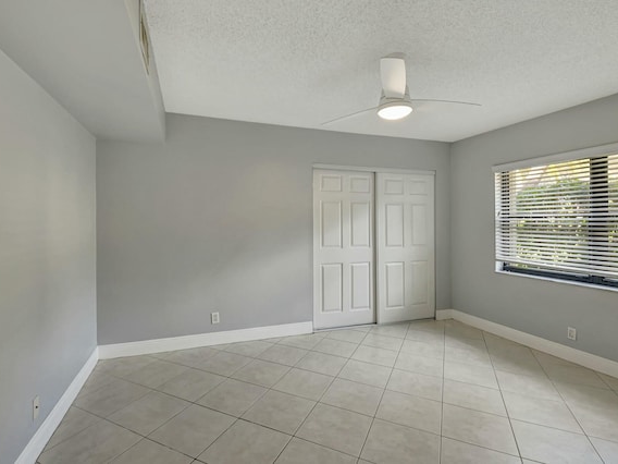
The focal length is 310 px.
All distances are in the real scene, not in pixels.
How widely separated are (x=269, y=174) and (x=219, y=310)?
1.68 meters

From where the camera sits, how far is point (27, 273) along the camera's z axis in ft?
5.73

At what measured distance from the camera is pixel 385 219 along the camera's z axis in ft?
14.2

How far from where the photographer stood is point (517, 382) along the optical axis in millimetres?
2756

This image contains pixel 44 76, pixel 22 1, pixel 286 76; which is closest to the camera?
pixel 22 1

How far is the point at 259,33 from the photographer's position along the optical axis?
194 centimetres

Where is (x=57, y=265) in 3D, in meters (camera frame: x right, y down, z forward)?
(-1.78, 0.24, 2.14)

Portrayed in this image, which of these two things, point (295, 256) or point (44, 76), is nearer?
point (44, 76)

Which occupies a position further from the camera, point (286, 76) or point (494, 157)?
point (494, 157)

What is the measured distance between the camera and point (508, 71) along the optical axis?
8.08ft

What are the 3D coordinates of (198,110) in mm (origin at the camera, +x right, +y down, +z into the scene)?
(-1167, -1276, 3253)

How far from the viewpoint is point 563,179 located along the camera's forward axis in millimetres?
3338

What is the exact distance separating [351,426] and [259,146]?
2922 millimetres

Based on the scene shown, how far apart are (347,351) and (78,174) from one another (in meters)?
3.07

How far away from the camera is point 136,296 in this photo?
3213 mm

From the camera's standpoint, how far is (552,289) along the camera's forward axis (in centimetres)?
338

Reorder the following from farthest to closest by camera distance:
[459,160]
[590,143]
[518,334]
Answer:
[459,160] → [518,334] → [590,143]

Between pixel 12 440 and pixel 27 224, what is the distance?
1.14 m

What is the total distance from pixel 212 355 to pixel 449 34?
3.37 m

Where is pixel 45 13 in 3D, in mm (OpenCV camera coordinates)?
(-1067, -880, 1223)

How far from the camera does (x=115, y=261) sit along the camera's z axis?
3140 mm

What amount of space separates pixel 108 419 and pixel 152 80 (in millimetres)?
2415

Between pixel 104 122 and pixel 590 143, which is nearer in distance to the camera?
pixel 104 122
